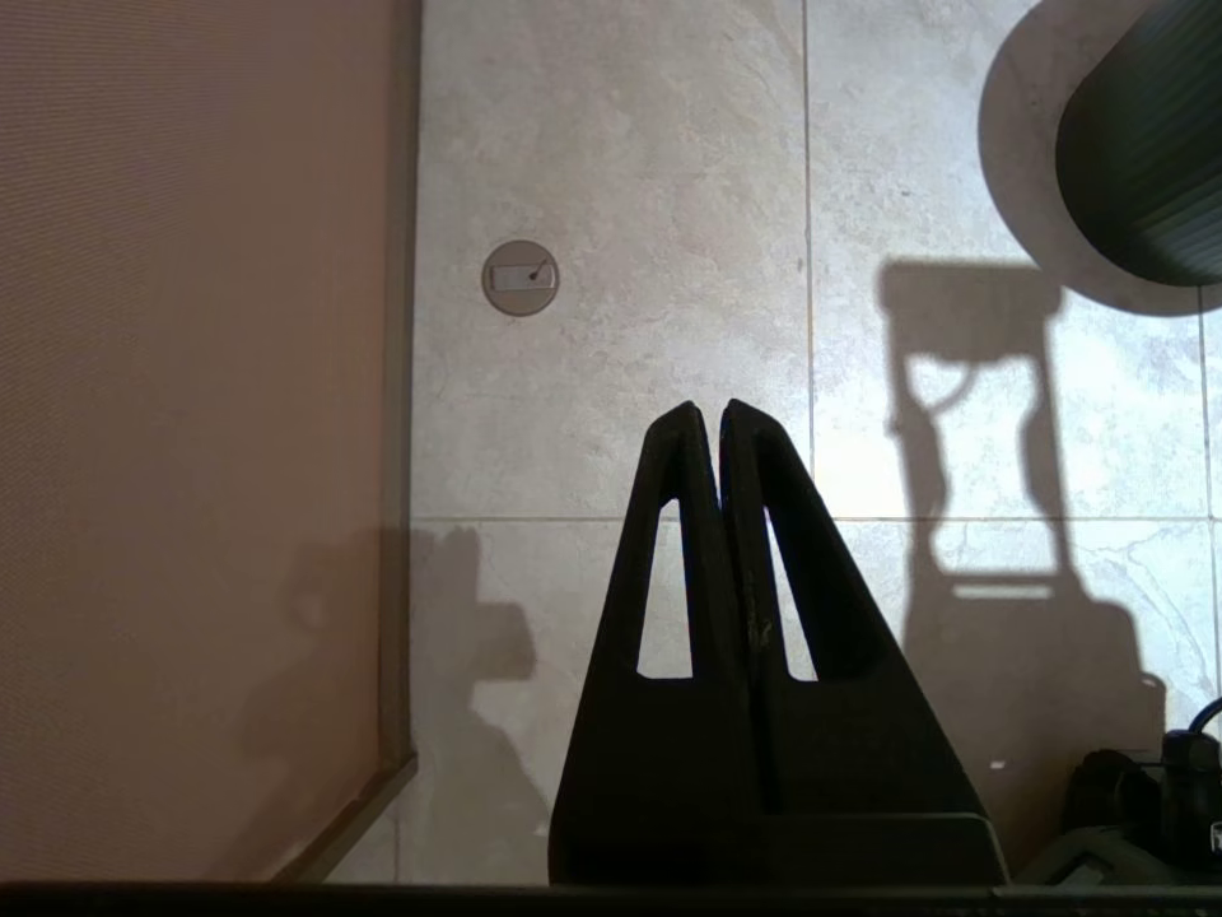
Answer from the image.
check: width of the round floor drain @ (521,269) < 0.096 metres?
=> Yes
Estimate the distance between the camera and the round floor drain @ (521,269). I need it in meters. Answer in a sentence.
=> The distance from the camera to the round floor drain @ (521,269) is 0.631 metres.
